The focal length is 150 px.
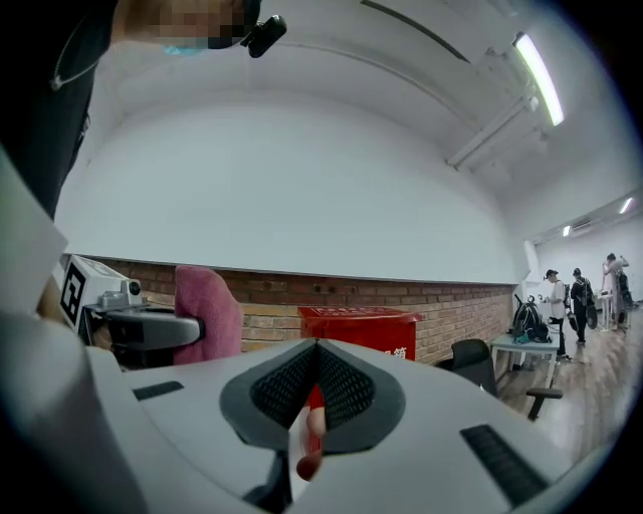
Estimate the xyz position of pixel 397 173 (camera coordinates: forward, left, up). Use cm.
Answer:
(90.5, -52.2, 61.4)

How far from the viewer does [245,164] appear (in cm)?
64.9

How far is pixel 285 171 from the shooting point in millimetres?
694

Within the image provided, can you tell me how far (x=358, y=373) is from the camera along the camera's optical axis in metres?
0.07

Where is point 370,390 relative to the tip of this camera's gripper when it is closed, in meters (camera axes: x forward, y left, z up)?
(-0.049, -0.030, -0.008)

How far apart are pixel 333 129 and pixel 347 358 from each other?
124.8 centimetres

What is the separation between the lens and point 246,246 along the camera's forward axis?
22.77 inches

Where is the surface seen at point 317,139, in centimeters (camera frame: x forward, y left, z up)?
(79.9, 2.5, 76.6)

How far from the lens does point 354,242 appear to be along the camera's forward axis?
27.60 inches

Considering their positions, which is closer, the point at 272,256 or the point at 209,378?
the point at 209,378

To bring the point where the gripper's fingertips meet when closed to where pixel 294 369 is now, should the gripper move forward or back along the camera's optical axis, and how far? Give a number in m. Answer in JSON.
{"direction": "back", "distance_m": 0.023}

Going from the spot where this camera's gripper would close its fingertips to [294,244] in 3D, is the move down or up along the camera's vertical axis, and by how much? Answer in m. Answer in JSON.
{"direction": "up", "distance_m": 0.125}

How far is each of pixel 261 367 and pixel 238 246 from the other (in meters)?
0.60

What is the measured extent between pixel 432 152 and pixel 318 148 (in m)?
1.31

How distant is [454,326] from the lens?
95.0 centimetres

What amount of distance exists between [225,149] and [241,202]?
0.39m

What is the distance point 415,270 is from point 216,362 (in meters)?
0.90

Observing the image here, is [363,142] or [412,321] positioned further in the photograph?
[363,142]

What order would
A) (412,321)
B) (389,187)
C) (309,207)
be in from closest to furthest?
1. (412,321)
2. (309,207)
3. (389,187)

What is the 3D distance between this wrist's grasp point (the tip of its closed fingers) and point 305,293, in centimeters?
63.9

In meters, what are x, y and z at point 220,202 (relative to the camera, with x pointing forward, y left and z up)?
(0.583, 0.454, 0.266)

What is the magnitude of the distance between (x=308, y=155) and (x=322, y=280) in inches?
27.60

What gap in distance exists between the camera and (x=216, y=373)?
5.7 centimetres

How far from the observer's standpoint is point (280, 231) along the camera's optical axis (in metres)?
0.63

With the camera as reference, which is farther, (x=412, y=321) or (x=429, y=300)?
(x=429, y=300)

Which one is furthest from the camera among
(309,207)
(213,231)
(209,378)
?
(309,207)

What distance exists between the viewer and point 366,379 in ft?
0.21
